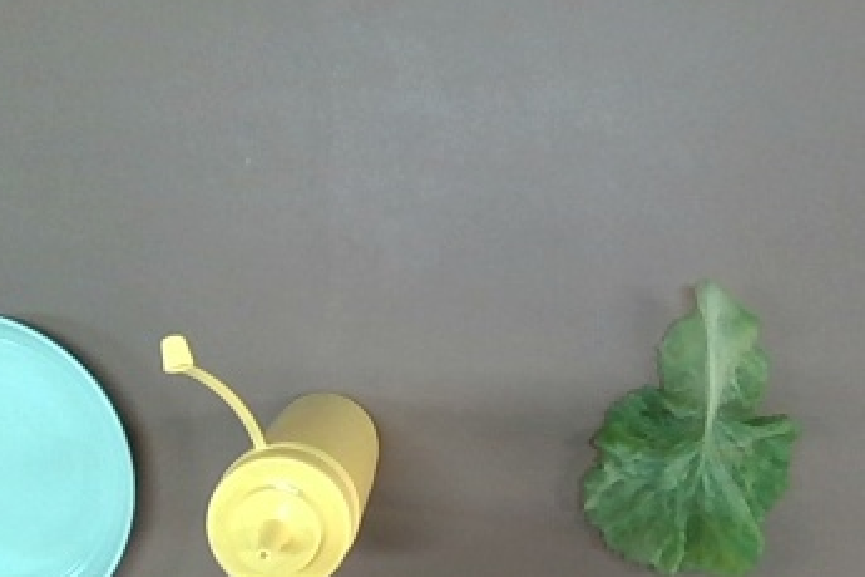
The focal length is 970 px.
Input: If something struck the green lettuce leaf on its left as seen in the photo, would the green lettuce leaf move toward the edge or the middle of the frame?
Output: the edge
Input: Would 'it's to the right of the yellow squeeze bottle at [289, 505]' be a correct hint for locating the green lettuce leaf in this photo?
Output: yes
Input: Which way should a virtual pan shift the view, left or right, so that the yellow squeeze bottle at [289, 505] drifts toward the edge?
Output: right
